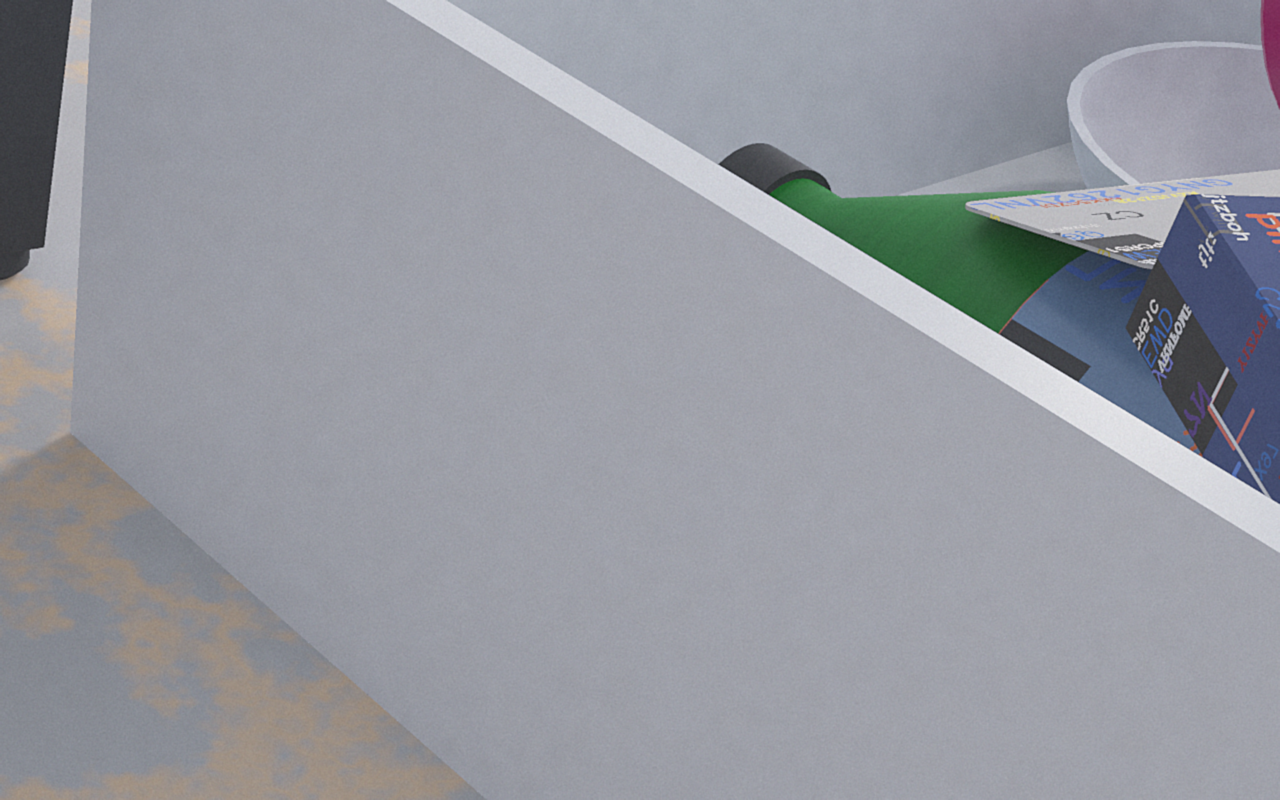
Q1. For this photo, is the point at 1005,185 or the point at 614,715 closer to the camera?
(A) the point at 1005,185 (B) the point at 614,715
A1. B

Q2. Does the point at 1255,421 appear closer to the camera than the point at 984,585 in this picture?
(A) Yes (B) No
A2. B

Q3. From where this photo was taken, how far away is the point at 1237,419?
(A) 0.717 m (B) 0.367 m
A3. B

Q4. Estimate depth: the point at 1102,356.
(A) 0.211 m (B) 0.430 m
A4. B

